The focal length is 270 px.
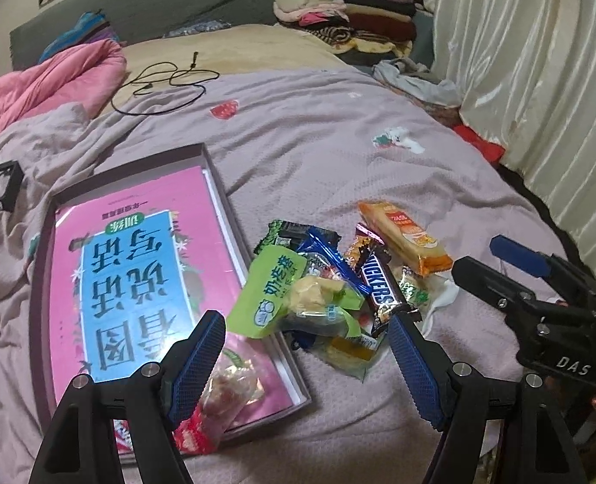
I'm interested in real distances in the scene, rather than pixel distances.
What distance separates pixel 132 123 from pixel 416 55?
175.3cm

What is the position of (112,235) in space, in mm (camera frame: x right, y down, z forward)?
(-203, -8, 242)

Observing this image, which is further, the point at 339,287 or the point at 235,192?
the point at 235,192

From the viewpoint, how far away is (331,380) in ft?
0.623

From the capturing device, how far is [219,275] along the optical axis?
0.229m

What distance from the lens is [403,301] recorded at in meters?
0.190

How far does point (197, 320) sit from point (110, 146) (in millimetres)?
341

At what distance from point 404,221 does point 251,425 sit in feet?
0.693

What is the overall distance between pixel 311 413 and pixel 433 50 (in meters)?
1.996

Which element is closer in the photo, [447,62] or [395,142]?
[395,142]

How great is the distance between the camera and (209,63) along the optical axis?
0.676 metres

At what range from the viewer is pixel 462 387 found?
0.060 metres

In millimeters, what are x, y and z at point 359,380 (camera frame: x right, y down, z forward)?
(48, 111, 190)

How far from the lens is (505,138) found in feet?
3.541

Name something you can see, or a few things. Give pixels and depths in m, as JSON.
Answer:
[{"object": "light green pouch", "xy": [267, 289], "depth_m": 0.178}]

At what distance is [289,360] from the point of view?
0.166 metres

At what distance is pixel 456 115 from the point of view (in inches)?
45.37

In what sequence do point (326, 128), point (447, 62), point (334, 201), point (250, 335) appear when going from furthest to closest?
point (447, 62), point (326, 128), point (334, 201), point (250, 335)
